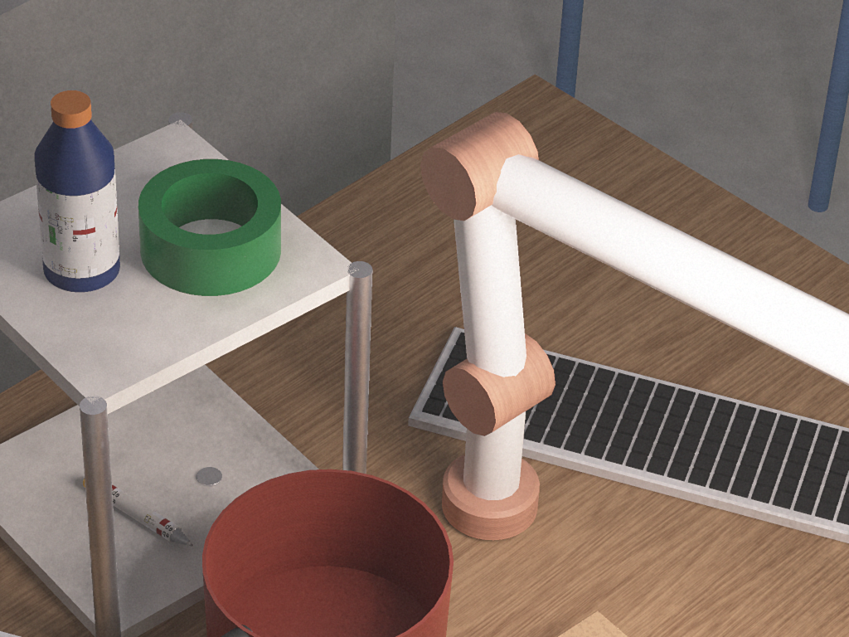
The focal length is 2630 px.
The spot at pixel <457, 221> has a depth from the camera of 2.09 m.
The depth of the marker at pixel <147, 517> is 2.23 m.
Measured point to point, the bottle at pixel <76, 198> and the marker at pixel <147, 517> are 0.35 m apart.
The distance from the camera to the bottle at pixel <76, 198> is 2.00 m.
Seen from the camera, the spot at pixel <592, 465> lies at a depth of 2.32 m.
